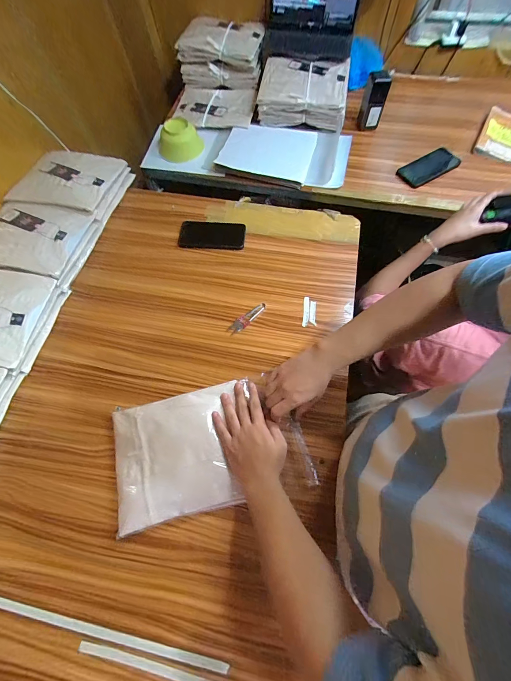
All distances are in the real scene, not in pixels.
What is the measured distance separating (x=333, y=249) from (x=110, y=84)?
3.110 feet

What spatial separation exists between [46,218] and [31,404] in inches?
17.13

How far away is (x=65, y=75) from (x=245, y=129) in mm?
607

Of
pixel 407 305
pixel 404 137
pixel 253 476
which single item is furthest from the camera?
pixel 404 137

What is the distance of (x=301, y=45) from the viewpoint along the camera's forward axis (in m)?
0.872

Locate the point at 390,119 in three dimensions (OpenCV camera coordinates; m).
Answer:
(0.425, -0.695, 0.927)

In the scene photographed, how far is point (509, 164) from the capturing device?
32.04 inches

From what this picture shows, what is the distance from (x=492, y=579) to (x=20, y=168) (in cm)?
113.1

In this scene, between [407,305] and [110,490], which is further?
[110,490]

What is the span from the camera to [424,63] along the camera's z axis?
0.980 metres

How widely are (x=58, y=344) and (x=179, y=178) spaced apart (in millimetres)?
575

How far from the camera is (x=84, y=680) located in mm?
431

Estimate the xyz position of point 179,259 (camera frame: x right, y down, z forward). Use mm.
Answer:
(-186, -199, 727)

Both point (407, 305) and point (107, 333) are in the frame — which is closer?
point (407, 305)

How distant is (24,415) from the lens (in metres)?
0.586

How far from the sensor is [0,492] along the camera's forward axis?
53.3cm

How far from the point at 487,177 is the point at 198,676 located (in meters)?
1.230

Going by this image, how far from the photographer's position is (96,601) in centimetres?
46.7

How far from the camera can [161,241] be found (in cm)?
75.3

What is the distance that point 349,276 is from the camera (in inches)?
27.63

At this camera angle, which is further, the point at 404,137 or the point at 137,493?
the point at 404,137

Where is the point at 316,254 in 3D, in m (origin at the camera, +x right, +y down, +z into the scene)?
(0.151, -0.213, 0.734)

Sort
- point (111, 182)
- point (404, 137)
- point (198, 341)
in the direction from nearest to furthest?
point (198, 341) < point (111, 182) < point (404, 137)
